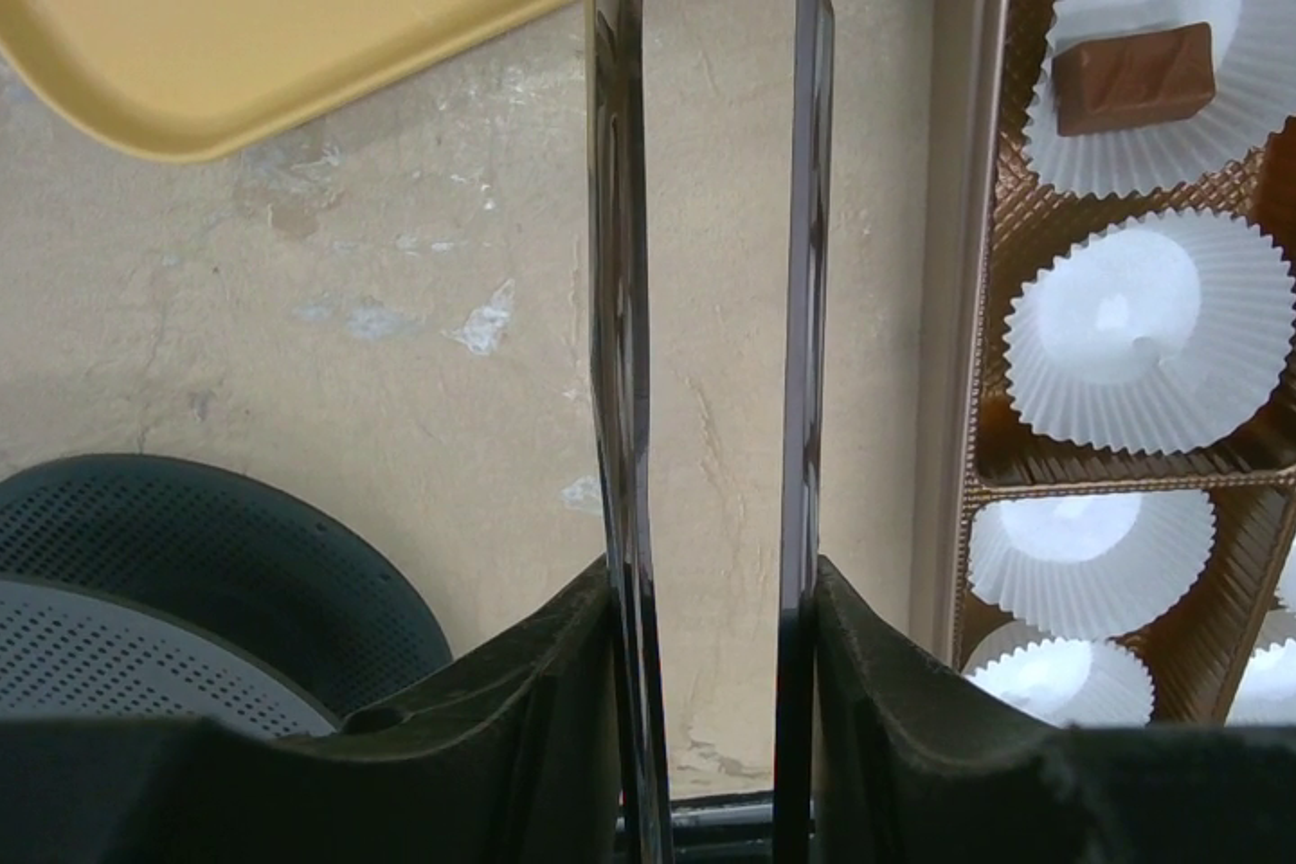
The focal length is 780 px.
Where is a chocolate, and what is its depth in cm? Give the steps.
Pixel: (1133, 81)
Endpoints: (1056, 93), (1212, 68)
Apparent size = sqrt((1212 - 1056)^2 + (93 - 68)^2) = 158 px
Actual size: about 3.7 cm
Depth = focal length * actual size / apparent size = 780 * 3.7 / 158 = 18.3 cm
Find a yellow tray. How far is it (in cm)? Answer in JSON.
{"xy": [179, 76], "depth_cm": 19.7}
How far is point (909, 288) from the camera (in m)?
0.241
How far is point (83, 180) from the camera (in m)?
0.227
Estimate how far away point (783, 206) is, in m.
0.228
